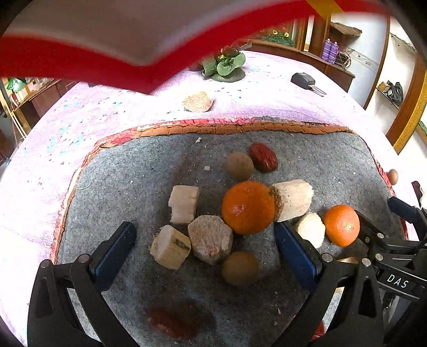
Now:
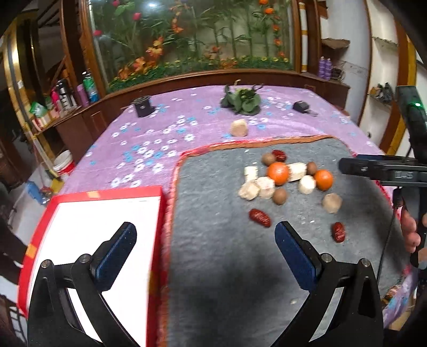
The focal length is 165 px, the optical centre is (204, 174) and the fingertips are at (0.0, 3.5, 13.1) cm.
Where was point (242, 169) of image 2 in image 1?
[171, 188]
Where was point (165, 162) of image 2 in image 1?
[78, 155]
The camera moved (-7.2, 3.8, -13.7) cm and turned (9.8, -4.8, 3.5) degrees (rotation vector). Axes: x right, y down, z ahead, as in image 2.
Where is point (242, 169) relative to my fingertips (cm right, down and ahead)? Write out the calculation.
Same point in image 1: (171, 188)
Lens distortion: small
Corrected for the turn = (171, 188) rotated by (-9.8, 4.8, -3.5) degrees = (186, 218)
Disparity in x = 186 - 242 = -56 px
Pixels from centre = 186 - 204 = -18 px
Depth = (focal length · move right - pixels from centre · move ahead) / disparity = (165 · (-7.2) - (-18) · (-13.7)) / (-56) = (-1188 - 246.6) / (-56) = -1434.6 / (-56) = 25.6 cm
Right of the camera = (x - centre x) · depth / focal length = (242 - 204) · 25.6 / 165 = 5.9 cm
Down from the camera = (y - centre y) · depth / focal length = (169 - 174) · 25.6 / 165 = -0.8 cm
Offset = (right, down, depth) - fingertips = (5.9, -0.8, 25.6) - (0.0, 3.5, 13.1) = (5.9, -4.3, 12.5) cm
Between the fingers? no
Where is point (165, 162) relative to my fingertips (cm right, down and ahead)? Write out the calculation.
Same point in image 1: (78, 155)
Lens distortion: too large to triangulate
Depth by eye ≈ 31.5 cm
Right of the camera ≈ -7.6 cm
Down from the camera ≈ -2.4 cm
Offset = (right, down, depth) - fingertips = (-7.6, -2.4, 31.5) - (0.0, 3.5, 13.1) = (-7.6, -5.9, 18.4) cm
Between the fingers? no
